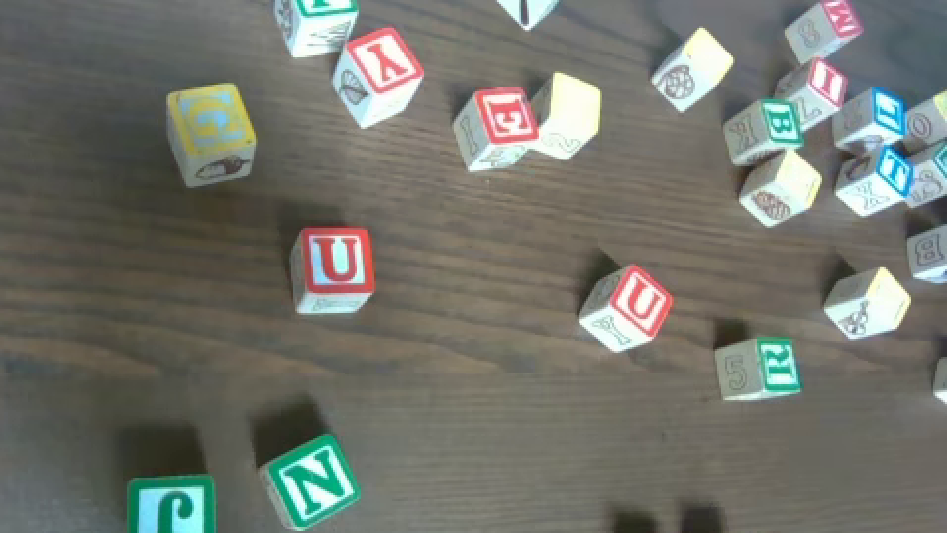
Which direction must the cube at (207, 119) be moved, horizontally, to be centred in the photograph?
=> Right
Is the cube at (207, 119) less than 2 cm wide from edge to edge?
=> No
